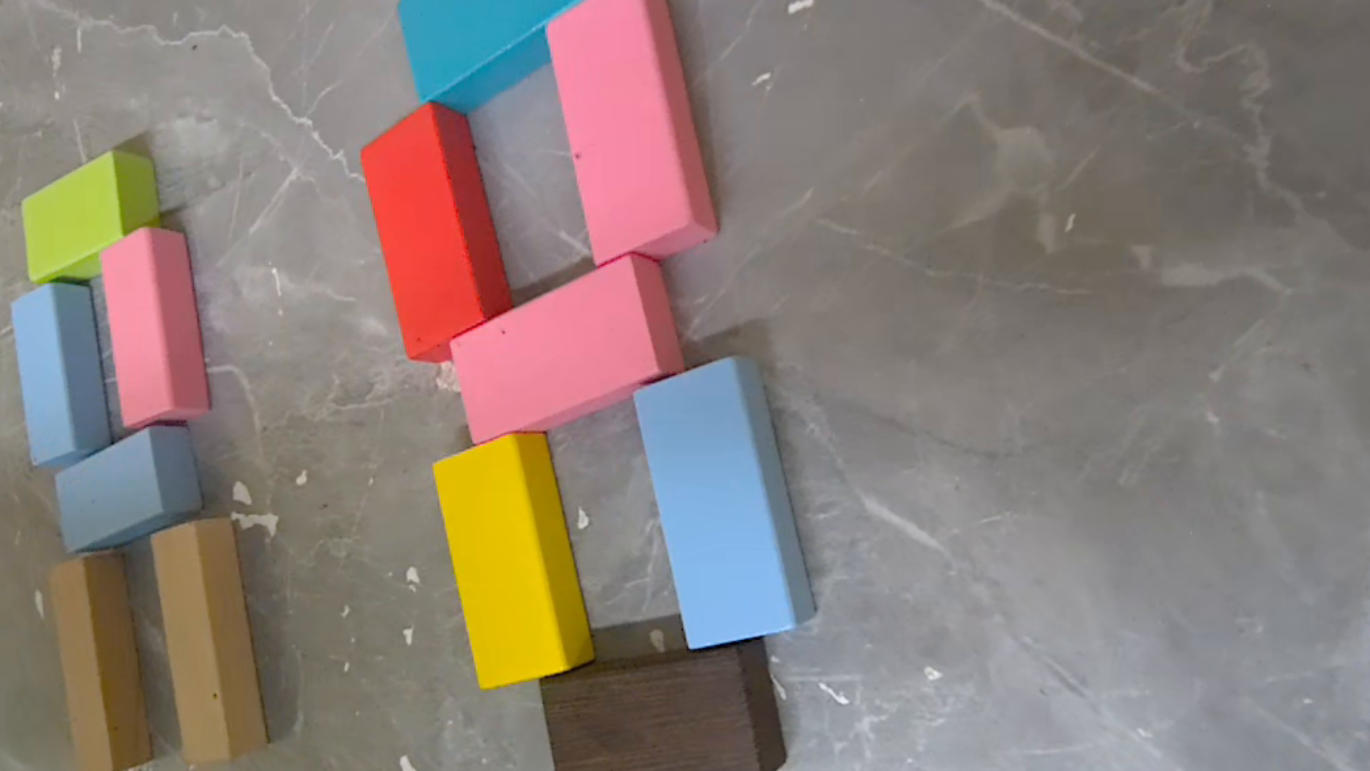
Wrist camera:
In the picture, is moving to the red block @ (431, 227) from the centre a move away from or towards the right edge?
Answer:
away from
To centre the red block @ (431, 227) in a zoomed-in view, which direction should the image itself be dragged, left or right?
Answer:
right
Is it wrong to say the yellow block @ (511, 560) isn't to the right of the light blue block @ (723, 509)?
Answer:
no
